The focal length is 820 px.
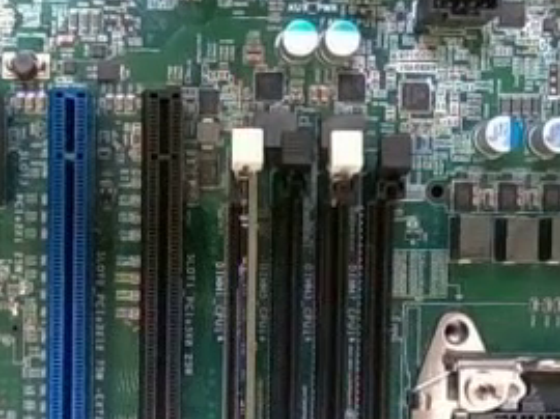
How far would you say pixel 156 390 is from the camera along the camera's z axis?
180 mm

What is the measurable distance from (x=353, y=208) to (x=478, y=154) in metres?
0.03

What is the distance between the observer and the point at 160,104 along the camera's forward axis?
0.18 metres

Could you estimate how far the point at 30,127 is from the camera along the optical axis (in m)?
0.18

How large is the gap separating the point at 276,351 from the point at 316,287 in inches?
0.68

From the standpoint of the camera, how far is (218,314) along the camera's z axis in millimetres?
187

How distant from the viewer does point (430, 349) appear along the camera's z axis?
0.19m

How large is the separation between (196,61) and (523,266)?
3.51 inches

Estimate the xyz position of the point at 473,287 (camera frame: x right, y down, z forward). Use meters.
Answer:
(0.044, 0.018, 0.194)

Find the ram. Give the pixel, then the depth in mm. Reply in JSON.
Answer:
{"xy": [247, 374], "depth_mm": 173}

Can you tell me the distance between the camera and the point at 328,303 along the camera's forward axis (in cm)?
18.8

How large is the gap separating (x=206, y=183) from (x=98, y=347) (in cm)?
4.5

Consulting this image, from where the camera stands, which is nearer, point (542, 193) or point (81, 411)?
point (81, 411)

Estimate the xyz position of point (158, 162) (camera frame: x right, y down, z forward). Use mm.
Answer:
(-27, -10, 181)

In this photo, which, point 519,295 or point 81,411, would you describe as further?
point 519,295

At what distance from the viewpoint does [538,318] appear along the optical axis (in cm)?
19.5

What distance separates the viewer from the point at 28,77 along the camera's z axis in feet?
0.61
